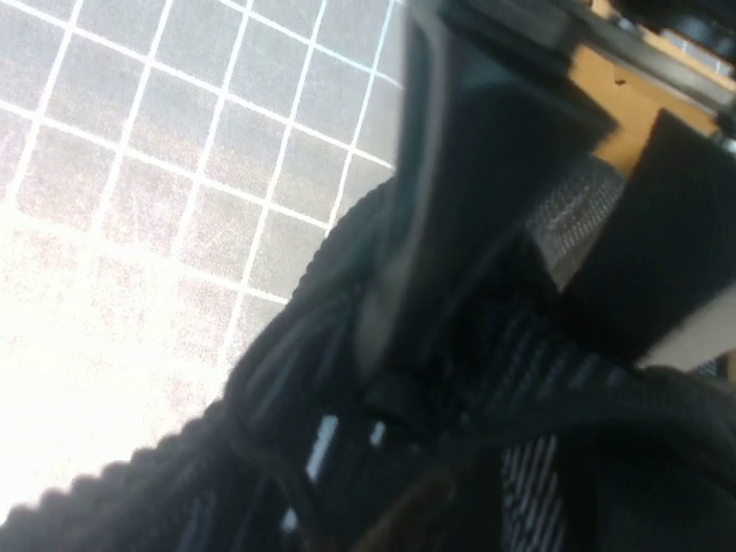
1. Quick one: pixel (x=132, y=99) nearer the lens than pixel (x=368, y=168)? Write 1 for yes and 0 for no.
1
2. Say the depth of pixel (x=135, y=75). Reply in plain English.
About 0.351 m.
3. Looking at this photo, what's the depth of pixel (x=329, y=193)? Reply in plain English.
I'd say 0.396 m.
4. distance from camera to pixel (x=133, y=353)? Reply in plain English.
0.345 m from the camera.
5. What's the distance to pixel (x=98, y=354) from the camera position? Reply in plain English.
Approximately 0.338 m.
